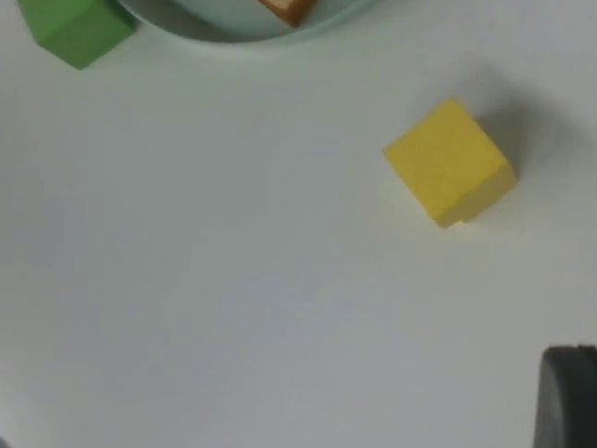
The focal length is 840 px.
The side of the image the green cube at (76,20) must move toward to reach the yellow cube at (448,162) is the right.
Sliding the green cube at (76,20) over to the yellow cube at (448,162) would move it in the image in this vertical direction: down.
